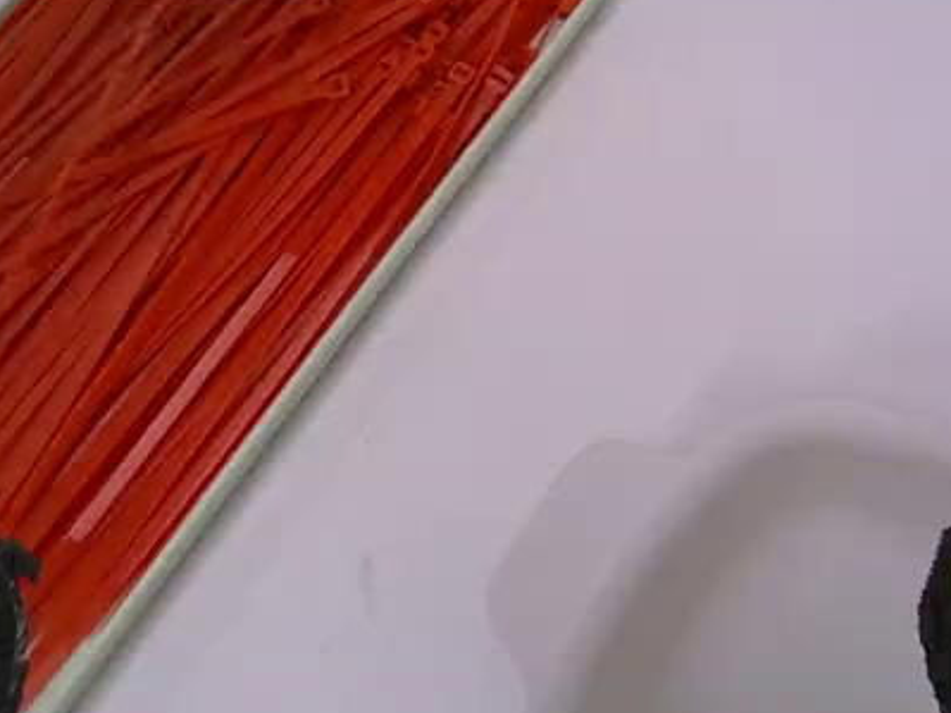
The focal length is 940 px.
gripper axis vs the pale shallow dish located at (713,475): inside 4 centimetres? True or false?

False.

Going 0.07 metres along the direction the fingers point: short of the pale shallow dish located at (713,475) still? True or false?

True.

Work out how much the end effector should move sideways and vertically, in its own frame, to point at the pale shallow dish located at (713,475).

5.6 centimetres right / 7.6 centimetres down.

